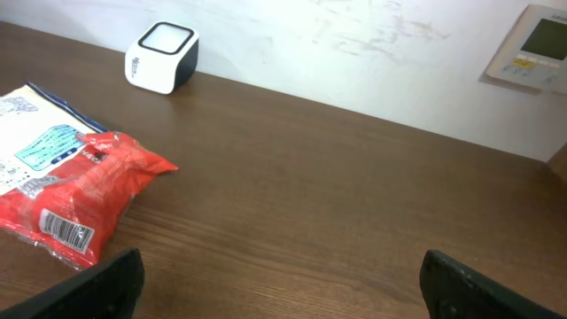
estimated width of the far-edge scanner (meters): 0.116
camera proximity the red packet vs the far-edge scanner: red packet
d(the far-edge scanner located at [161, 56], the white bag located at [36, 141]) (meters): 0.243
